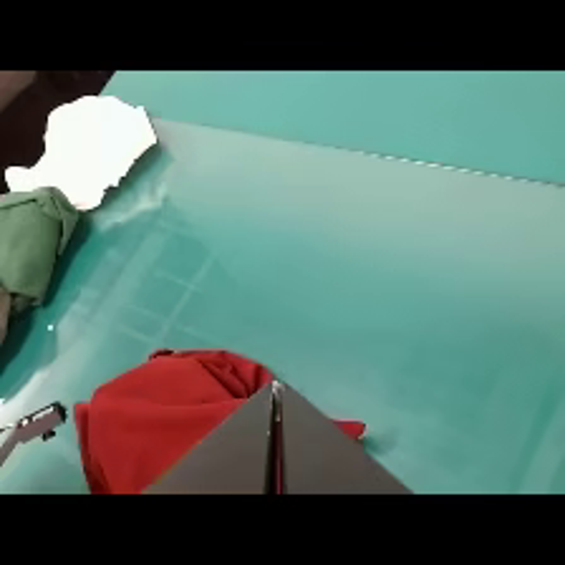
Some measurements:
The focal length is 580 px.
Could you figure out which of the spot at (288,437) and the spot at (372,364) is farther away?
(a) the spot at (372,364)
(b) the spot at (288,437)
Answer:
a
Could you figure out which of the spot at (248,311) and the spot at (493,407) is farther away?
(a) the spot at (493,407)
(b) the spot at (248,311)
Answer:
b
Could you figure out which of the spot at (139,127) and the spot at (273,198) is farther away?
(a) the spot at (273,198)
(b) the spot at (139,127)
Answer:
b
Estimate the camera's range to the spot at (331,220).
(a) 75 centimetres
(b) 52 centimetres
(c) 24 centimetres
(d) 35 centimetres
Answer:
a
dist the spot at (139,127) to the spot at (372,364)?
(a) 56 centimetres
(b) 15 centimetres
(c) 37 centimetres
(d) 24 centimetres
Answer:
a
